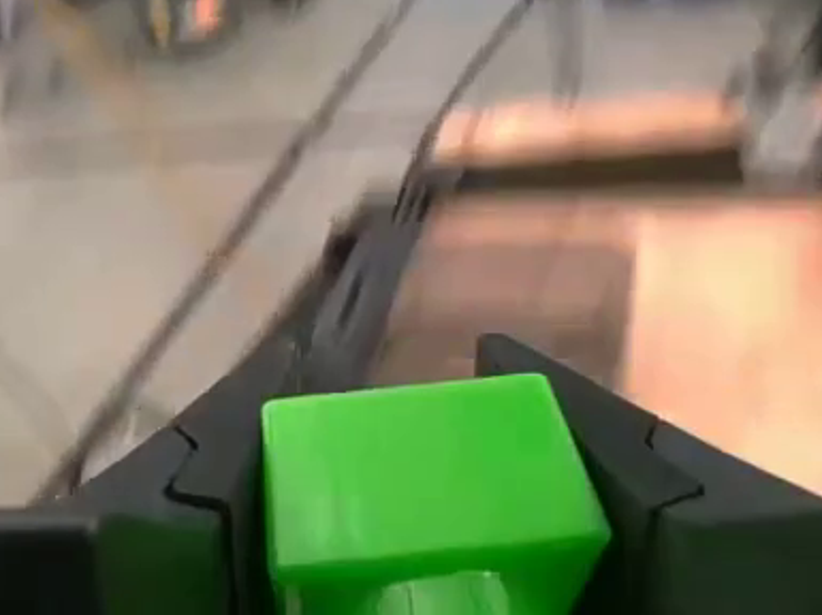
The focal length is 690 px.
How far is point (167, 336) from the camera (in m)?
2.093
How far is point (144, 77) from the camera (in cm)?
422.4
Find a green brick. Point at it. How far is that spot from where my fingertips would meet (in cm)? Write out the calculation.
Where the fingertips would meet: at (381, 358), depth ≈ 11.0 cm
Green brick: at (425, 490), depth ≈ 6.5 cm
Ahead = object depth - fingertip depth = 6.5 - 11.0 = -4.5 cm
Right of the fingertips ≈ 0.0 cm
Down from the fingertips ≈ 0.5 cm
Straight-line distance = sqrt(ahead^2 + right^2 + down^2) = sqrt((-4.5)^2 + 0.0^2 + 0.5^2) = 4.5 cm
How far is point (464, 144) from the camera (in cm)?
74.7
